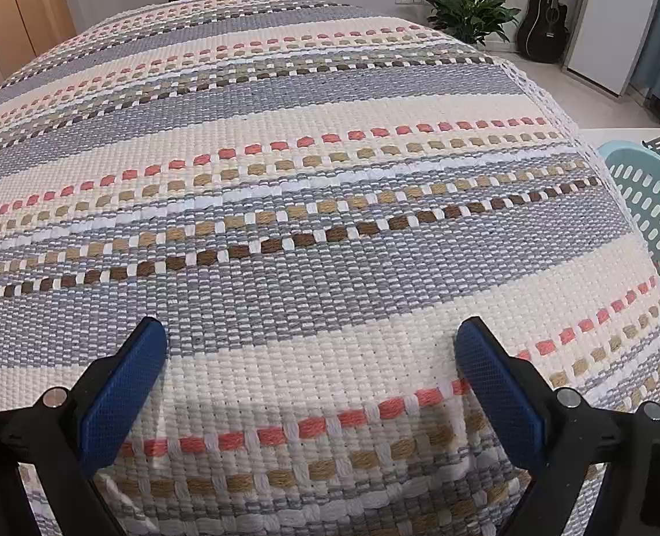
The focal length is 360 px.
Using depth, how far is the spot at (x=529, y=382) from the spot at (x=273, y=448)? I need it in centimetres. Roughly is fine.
7 centimetres
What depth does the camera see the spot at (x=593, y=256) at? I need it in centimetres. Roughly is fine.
14 centimetres
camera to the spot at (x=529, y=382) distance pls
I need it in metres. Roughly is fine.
0.08 metres
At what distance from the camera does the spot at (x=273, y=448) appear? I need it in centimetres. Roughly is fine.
10 centimetres
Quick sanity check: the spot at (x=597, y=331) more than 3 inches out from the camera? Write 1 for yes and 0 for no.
1
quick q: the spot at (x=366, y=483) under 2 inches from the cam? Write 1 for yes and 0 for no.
0
